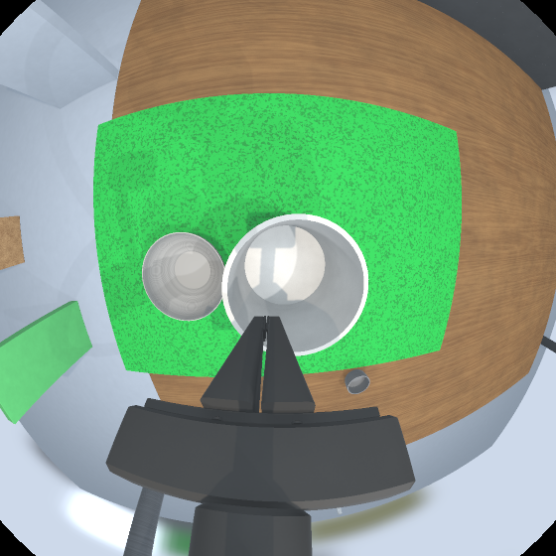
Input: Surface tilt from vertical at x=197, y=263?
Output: 90 degrees.
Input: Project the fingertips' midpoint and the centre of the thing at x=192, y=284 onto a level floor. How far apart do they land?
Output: 9.0 cm.
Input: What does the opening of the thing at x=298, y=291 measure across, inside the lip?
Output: 11.1 cm.
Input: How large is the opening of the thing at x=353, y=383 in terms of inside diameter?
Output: 3.5 cm.
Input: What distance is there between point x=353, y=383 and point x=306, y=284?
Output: 19.3 cm.
